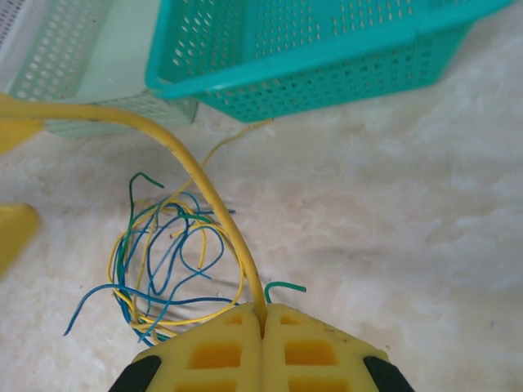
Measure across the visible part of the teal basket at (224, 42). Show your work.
Actual size ≈ 23.2 cm
Edge pixels: (149, 61), (448, 61)
Size in the image = 448 - 149 = 299 px
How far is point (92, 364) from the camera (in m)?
0.310
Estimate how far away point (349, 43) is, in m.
0.193
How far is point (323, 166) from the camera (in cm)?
28.8
